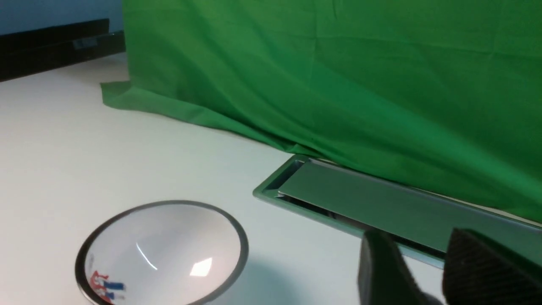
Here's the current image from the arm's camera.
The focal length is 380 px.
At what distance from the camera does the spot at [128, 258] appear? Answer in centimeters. 29.1 cm
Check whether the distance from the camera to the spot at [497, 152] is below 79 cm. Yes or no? yes
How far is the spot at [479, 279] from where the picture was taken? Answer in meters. 0.099 m
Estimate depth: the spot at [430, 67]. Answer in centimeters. 40.6 cm
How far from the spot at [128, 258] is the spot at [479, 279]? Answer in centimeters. 25.6 cm
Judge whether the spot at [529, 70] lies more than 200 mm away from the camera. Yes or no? yes
